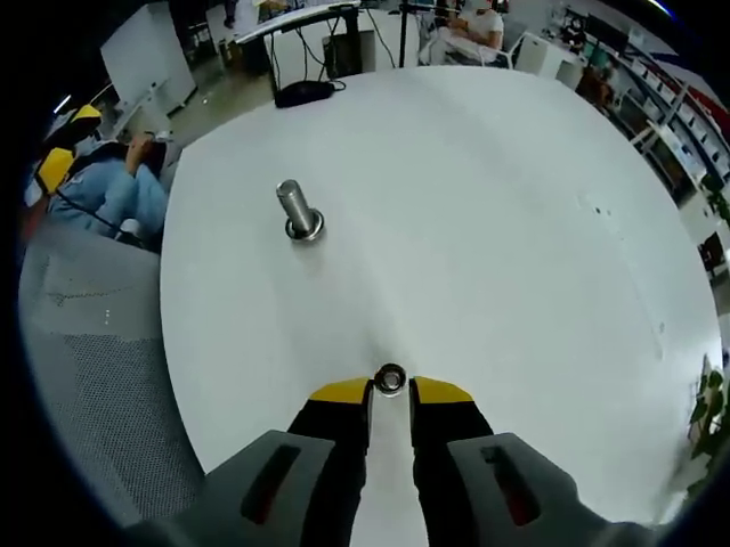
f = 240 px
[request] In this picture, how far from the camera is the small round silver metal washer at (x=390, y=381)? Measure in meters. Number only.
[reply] 0.117
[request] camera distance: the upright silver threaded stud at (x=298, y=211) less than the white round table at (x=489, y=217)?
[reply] yes
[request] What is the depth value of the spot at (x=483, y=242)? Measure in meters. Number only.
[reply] 0.219
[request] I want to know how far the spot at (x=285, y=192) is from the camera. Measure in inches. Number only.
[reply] 6.4
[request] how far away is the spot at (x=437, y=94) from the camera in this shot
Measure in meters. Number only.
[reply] 0.343
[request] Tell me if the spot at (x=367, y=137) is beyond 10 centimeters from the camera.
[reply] yes
